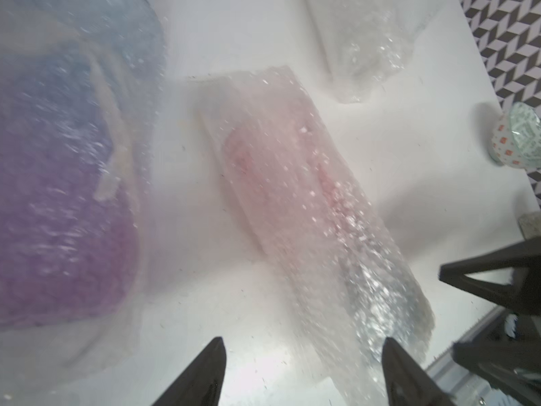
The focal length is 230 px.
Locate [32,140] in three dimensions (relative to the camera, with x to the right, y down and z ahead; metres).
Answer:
(-0.131, -0.032, 0.133)

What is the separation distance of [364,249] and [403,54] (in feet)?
0.762

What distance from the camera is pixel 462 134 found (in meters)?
0.417

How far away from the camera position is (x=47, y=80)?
14.8 centimetres

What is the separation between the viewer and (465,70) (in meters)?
0.472

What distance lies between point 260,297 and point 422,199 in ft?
0.946

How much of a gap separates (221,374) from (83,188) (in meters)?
0.123

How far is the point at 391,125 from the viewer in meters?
0.357

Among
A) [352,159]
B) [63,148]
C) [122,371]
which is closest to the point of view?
[63,148]

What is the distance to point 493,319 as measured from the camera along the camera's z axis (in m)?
0.333

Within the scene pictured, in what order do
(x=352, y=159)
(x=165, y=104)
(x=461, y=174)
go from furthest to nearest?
(x=461, y=174), (x=352, y=159), (x=165, y=104)

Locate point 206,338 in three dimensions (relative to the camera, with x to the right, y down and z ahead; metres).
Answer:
(-0.061, 0.123, 0.220)

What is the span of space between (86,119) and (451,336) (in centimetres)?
47.4

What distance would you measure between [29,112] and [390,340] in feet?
0.709

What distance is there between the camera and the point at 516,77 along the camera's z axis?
0.496m

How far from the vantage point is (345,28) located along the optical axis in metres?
0.271

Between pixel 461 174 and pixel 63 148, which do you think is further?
pixel 461 174

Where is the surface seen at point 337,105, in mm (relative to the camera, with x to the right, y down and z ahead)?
(97, -130, 323)

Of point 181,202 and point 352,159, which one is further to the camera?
point 352,159

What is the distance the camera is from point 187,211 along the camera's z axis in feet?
0.773

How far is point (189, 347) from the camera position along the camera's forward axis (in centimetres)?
21.4

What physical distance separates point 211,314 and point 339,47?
32.3 cm
